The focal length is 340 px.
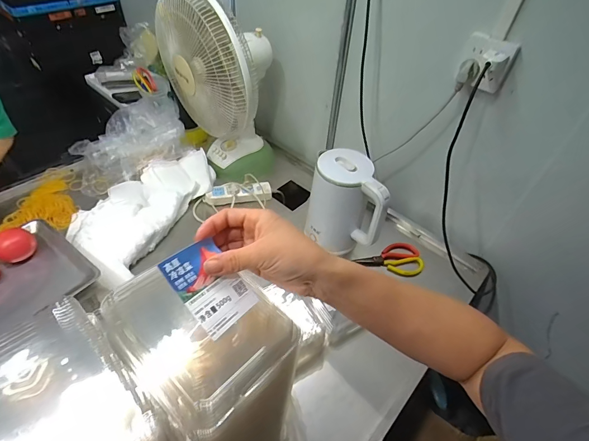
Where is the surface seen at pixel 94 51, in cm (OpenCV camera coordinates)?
(-80.0, -67.9, 136.0)

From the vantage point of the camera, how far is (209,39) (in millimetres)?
686

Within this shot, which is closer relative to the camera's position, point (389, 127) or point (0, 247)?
point (0, 247)

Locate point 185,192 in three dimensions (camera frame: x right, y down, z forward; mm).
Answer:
(-294, -74, 915)

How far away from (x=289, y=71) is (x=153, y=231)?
0.568 m

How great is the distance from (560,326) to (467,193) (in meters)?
0.392

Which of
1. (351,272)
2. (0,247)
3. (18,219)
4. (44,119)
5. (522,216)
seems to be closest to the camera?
(351,272)

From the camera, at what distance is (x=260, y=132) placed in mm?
1128

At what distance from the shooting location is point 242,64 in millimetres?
706

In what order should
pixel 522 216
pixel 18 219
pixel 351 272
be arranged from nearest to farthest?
1. pixel 351 272
2. pixel 522 216
3. pixel 18 219

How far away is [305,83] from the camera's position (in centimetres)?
93.4

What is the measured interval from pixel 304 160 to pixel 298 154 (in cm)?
2.9

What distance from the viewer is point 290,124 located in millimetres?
1057

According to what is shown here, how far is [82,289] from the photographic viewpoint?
0.644 m

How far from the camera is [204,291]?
299 millimetres

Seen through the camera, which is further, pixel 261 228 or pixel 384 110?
pixel 384 110

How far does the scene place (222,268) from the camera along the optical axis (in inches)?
12.00

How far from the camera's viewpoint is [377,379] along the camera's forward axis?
0.648m

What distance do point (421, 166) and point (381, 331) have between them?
1.884 feet

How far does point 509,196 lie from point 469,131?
17.7 centimetres

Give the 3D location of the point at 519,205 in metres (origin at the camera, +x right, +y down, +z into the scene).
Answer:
(0.481, -0.032, 0.725)

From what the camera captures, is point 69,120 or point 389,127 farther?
point 69,120

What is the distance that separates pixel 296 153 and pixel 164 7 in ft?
1.730
